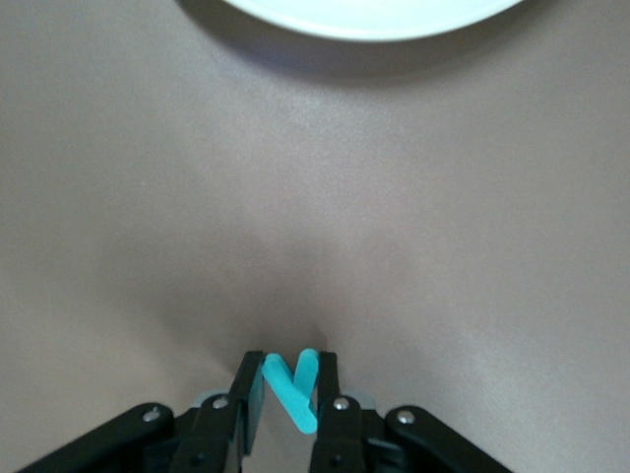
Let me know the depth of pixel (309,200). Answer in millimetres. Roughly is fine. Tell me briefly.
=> Maybe 157mm.
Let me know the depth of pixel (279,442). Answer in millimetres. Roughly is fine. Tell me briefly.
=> Maybe 165mm.
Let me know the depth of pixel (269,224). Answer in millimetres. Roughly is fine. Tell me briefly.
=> Maybe 158mm.
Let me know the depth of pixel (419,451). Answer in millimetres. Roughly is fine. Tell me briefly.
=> Maybe 97mm.
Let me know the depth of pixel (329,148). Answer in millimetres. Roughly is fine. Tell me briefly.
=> Maybe 155mm.
